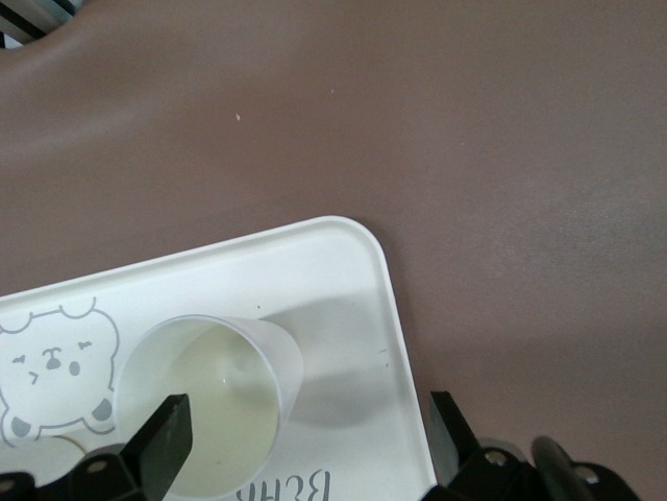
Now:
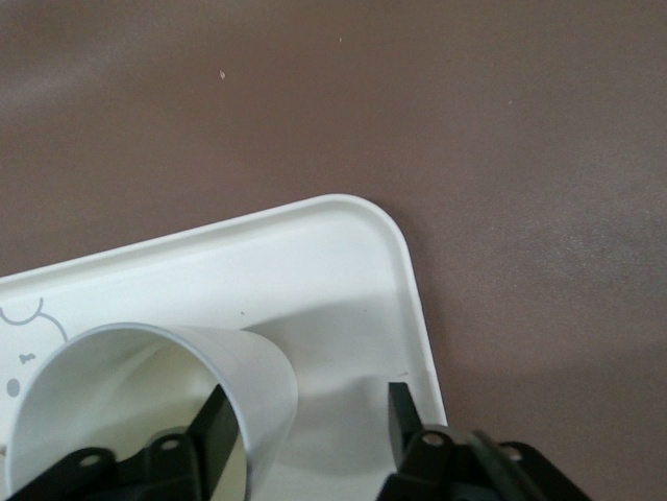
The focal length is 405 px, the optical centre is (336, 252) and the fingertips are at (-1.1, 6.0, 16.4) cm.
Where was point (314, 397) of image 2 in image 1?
[315, 369]
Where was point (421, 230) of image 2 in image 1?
[395, 241]
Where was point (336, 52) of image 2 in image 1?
[328, 101]
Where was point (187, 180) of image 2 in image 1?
[212, 202]
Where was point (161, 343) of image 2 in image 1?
[203, 330]
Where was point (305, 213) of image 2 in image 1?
[307, 230]
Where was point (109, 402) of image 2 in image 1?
[169, 373]
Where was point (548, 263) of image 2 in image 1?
[489, 266]
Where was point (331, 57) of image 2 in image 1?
[325, 105]
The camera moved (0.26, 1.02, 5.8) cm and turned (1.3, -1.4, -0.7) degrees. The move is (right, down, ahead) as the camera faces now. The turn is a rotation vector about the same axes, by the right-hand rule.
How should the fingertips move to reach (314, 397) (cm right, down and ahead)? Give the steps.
In image 1: (315, 369)
Lens distortion: small
Corrected for the turn = (315, 369) rotated by (-1.3, 1.4, 0.7) degrees = (323, 379)
Disparity in y = 379 - 397 = -18 px
Pixels from centre = 379 - 252 = 127 px
Depth = (focal length * move down - pixels from centre * move ahead) / disparity = (405 * 1.02 - 127 * 5.8) / (-18) = (413.1 - 736.6) / (-18) = -323.5 / (-18) = 18.0 cm
Right of the camera = (x - centre x) * depth / focal length = (314 - 336) * 18.0 / 405 = -1.0 cm
Down from the camera = (y - centre y) * depth / focal length = (397 - 252) * 18.0 / 405 = 6.4 cm
From the fingertips = (right, down, depth) - fingertips = (-1.0, 6.4, 18.0) - (-1.1, 6.0, 16.4) = (0.1, 0.4, 1.6) cm
Between the fingers? no
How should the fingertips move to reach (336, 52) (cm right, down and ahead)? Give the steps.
In image 1: (328, 101)
Lens distortion: small
Corrected for the turn = (328, 101) rotated by (-1.3, 1.4, 0.7) degrees = (340, 111)
Disparity in y = 111 - 52 = 59 px
Pixels from centre = 111 - 252 = -141 px
Depth = (focal length * move down - pixels from centre * move ahead) / disparity = (405 * 1.02 - (-141) * 5.8) / 59 = (413.1 - (-817.8)) / 59 = 1230.9 / 59 = 20.9 cm
Right of the camera = (x - centre x) * depth / focal length = (336 - 336) * 20.9 / 405 = 0.0 cm
Down from the camera = (y - centre y) * depth / focal length = (52 - 252) * 20.9 / 405 = -10.3 cm
From the fingertips = (right, down, depth) - fingertips = (0.0, -10.3, 20.9) - (-1.1, 6.0, 16.4) = (1.1, -16.3, 4.5) cm
Between the fingers? no
